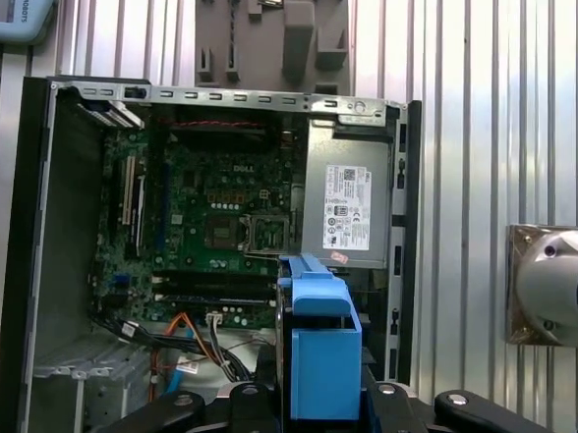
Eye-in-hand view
> Compute the depth of the power supply near (348, 210) in camera coordinates.
Approx. 362 mm.
> Compute the depth of the point at (553, 301) in camera coordinates.
Approx. 459 mm.
> Compute the depth of the motherboard near (209, 220) in camera coordinates.
Approx. 497 mm.
> Compute the depth of the point at (409, 15) in camera coordinates.
Approx. 540 mm.
> Compute the depth of the point at (515, 342) in camera coordinates.
Approx. 513 mm.
> Compute the depth of the point at (128, 197) in camera coordinates.
Approx. 482 mm.
